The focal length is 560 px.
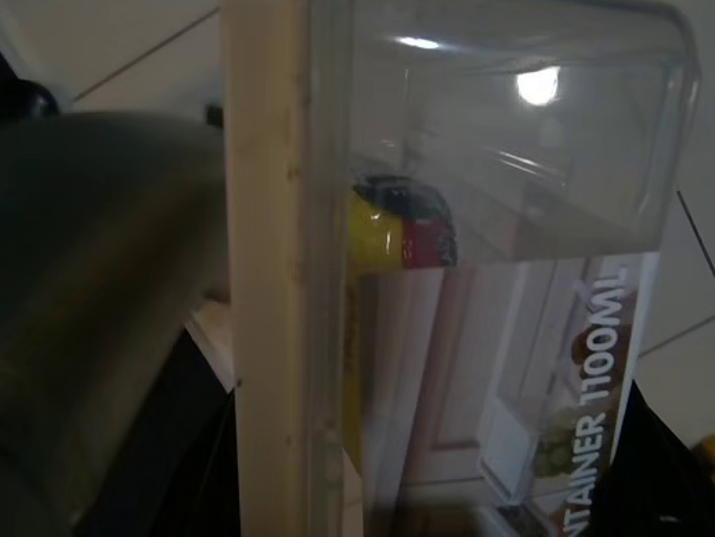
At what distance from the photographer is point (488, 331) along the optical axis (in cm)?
6.7

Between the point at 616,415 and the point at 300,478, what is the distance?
0.040 meters

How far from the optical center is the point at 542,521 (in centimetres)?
7.4

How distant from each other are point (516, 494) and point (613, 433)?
1.5cm

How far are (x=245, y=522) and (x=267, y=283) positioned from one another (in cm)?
2.9

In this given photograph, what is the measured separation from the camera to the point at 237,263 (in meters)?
0.062

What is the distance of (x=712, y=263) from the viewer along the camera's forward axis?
0.683m

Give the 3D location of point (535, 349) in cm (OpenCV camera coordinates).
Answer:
(2.2, 1.0, 6.8)

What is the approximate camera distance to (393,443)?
72mm

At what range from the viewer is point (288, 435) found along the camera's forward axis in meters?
0.065

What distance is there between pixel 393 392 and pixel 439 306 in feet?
0.041

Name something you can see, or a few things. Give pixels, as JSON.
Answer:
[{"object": "clear plastic container", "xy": [483, 242]}]

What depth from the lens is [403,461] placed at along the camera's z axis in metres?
0.073

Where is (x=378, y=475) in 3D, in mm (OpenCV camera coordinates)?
(3, 27, 73)

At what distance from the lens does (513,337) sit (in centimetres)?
6.8
